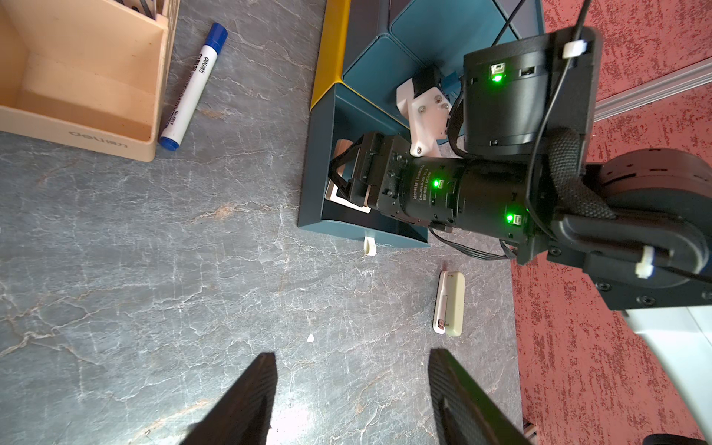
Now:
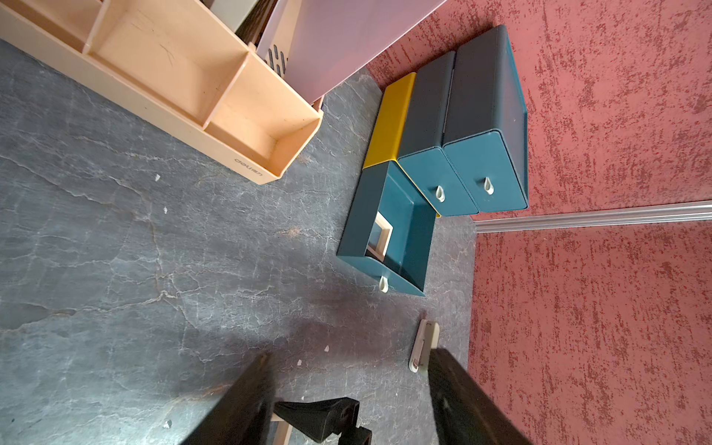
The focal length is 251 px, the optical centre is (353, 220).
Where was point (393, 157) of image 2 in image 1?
[337, 77]
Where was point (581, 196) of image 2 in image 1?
[642, 60]
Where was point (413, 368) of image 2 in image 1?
[439, 330]
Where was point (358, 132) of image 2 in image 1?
[298, 60]
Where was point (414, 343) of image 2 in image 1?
[436, 301]
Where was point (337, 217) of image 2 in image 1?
[290, 178]
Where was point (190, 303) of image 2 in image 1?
[78, 337]
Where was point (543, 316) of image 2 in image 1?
hidden
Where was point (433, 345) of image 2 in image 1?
[457, 300]
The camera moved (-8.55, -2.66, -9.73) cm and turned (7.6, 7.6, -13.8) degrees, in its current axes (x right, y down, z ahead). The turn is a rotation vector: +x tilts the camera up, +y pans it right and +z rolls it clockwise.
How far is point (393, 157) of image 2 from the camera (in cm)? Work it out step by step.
Same point in image 1: (337, 77)
Lens distortion: small, but non-square pixels can throw off triangulation
Estimated depth ≈ 40.4 cm
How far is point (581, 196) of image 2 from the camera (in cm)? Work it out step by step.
Same point in image 1: (642, 60)
Lens distortion: small, but non-square pixels can throw off triangulation
Estimated depth ≈ 71.0 cm
